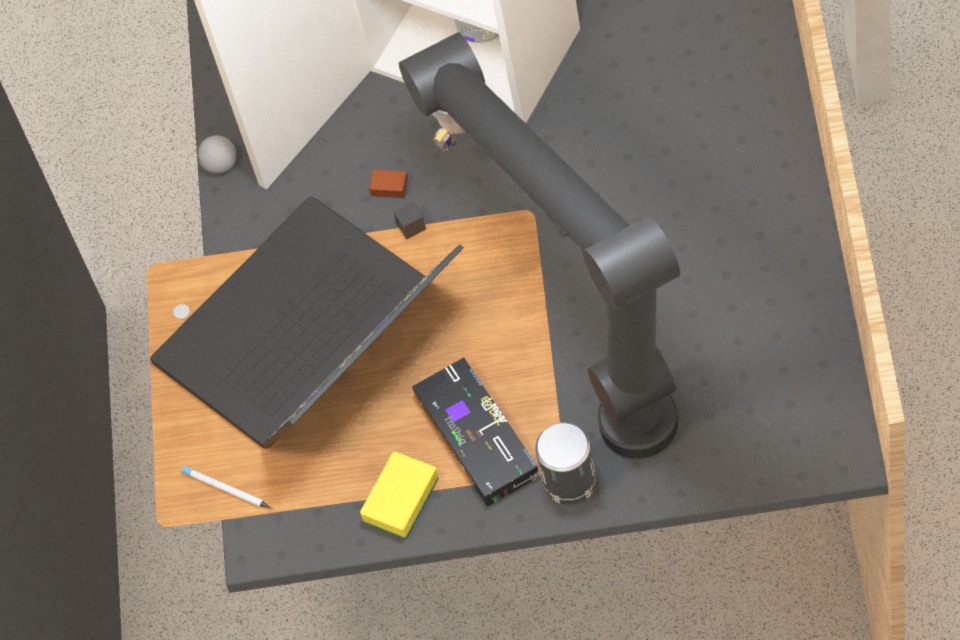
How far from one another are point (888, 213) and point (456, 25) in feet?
3.812

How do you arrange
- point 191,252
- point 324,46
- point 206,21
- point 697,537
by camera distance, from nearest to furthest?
point 206,21
point 324,46
point 697,537
point 191,252

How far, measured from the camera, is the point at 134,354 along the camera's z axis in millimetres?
5301

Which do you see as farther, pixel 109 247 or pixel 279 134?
pixel 109 247

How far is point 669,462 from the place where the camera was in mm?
4046

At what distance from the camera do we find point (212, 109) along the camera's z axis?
4.436 m

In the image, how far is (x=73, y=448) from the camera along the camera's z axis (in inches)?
191.39

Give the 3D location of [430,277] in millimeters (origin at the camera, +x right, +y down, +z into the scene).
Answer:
(-67, -58, 4008)

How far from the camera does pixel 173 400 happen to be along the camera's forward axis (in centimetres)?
419.2

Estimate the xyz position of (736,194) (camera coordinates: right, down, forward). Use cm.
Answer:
(36.9, -18.0, 424.7)

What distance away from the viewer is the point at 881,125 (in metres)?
5.347

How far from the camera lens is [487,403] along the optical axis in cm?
409.0

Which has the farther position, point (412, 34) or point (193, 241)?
point (193, 241)

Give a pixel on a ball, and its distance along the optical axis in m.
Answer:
[217,154], 4.331 m

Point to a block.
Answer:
(388, 183)

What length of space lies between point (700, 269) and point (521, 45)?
1.345 feet

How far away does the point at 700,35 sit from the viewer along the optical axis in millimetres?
4393

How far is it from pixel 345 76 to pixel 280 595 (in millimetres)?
1063

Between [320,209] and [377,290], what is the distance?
16.8 centimetres
